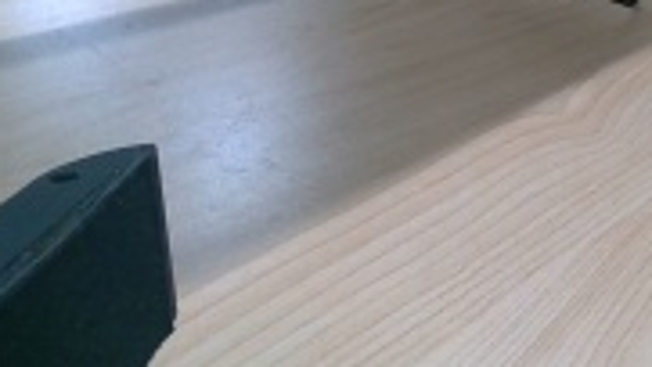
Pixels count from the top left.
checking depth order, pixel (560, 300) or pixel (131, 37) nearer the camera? Pixel (560, 300)
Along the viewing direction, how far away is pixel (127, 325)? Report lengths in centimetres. 8.6 centimeters
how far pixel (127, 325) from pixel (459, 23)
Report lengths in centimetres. 54.8 centimeters
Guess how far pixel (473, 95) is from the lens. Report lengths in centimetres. 49.7 centimeters
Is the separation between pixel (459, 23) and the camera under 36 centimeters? No
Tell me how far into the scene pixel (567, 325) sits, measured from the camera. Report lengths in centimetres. 32.1 centimeters
